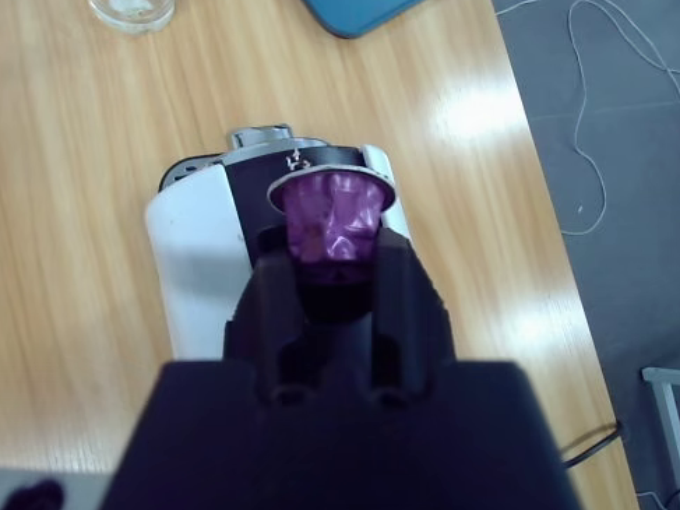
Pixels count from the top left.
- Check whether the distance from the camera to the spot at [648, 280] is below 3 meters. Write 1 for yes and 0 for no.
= 1
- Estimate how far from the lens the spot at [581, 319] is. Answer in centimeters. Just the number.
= 46.6
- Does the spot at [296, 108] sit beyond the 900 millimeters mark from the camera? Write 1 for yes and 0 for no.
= 0
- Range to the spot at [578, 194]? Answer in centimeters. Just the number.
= 159.6
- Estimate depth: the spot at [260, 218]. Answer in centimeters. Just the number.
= 12.8
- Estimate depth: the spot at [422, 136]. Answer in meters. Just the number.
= 0.428
